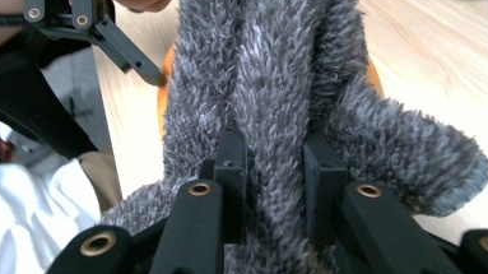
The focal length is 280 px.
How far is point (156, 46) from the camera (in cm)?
30.9
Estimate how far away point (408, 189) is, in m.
0.084
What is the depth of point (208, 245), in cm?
5.2
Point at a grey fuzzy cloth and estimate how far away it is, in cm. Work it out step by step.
Position in the image: (277, 68)
Opposite edges: (171, 88), (484, 186)
Size in the image = √((484 - 171)² + (186 - 88)²) = 328 px
Real size ≈ 10.0 cm
Distance from the camera = focal length × real size / size in the image = 280 × 10.0 / 328 = 8.5 cm
